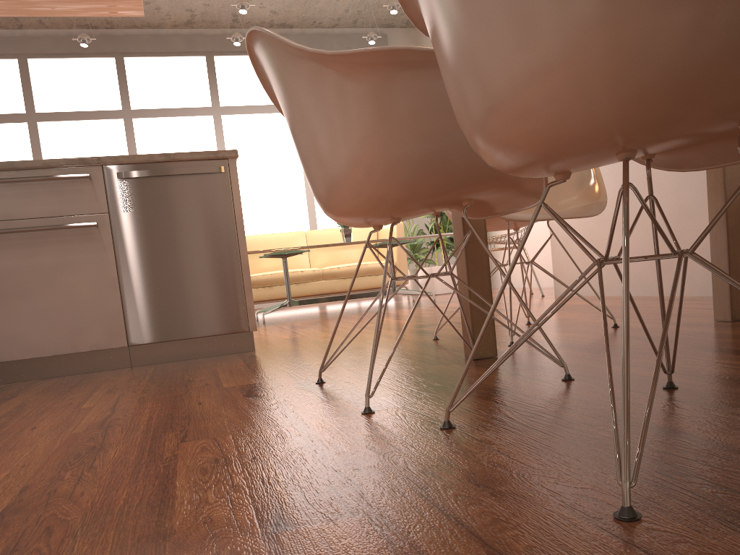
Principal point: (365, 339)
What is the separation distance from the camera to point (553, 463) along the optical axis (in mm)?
885

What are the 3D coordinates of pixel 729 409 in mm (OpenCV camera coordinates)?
(609, 117, 1066)

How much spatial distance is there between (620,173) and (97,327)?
2.98 meters

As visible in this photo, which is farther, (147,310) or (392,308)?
(392,308)

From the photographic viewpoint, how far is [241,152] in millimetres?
7785

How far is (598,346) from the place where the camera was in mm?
1928

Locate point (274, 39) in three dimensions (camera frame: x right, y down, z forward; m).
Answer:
(-0.19, -0.64, 1.37)

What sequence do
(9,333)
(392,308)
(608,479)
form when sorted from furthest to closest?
(392,308) > (9,333) > (608,479)

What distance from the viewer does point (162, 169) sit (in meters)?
2.72

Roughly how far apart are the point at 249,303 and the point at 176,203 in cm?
53

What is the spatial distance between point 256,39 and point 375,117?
366 millimetres

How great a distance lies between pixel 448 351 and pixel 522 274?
69 cm

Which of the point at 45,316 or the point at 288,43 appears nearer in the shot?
the point at 288,43

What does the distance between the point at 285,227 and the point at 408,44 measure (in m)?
2.90

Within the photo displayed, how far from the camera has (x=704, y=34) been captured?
69cm

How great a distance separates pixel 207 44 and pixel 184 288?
231 inches

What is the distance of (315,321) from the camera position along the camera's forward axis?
4.62m

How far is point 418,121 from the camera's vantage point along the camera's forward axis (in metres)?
1.32

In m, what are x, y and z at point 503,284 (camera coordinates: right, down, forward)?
(0.23, -0.09, 1.06)

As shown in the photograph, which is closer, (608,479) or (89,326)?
(608,479)

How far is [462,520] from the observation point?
28.4 inches

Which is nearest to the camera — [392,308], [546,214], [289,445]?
[289,445]

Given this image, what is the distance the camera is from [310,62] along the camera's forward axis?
4.35ft
